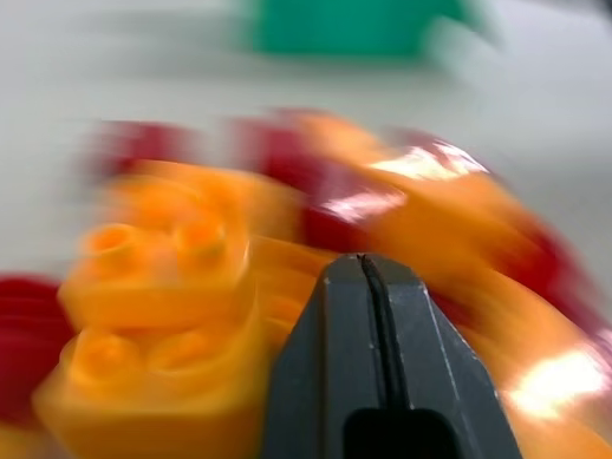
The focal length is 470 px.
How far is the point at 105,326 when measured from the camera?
0.316 ft

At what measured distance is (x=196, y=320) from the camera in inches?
3.80

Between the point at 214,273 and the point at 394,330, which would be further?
the point at 214,273

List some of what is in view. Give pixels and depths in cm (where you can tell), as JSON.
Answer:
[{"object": "yellow-orange studded brick", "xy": [157, 312], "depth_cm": 9.6}, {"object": "teal plastic bin", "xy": [345, 6]}]

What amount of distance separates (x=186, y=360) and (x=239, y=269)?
2.4 centimetres

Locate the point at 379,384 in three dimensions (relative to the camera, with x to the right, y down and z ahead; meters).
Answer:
(0.010, 0.020, 0.059)

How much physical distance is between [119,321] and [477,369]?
0.231 feet

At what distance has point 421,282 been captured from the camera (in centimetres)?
7.4

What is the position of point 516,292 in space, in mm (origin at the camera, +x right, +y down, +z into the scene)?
(58, 17, 124)

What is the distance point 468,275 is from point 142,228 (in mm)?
88

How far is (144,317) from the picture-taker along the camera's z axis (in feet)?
0.316

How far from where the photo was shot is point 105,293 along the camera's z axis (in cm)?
9.7

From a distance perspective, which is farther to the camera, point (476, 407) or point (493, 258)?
point (493, 258)

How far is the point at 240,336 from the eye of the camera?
0.094m

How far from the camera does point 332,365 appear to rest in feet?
0.199

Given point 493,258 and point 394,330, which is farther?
point 493,258

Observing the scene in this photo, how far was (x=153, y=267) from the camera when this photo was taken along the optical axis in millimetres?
101
